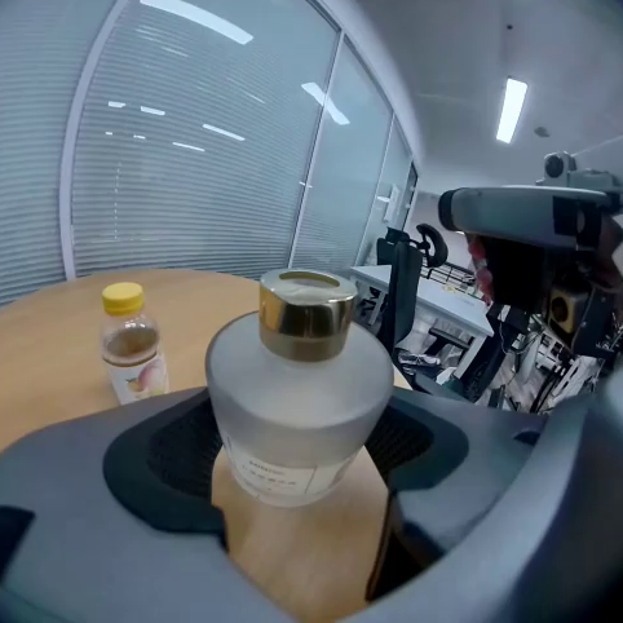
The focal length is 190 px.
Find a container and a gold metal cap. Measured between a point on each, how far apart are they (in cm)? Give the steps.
Container: pixel (300, 383), depth ≈ 5.3 cm
Gold metal cap: pixel (306, 309), depth ≈ 4.6 cm
Difference in the image plane ≈ 2.2 cm
Depth difference = 5.3 − 4.6 = 0.7 cm
Distance = √(difference in the image plane² + depth difference²) = √(2.2² + 0.7²) = 2.3 cm
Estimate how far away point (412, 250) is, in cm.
76.6
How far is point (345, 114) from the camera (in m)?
1.042
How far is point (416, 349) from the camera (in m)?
2.056
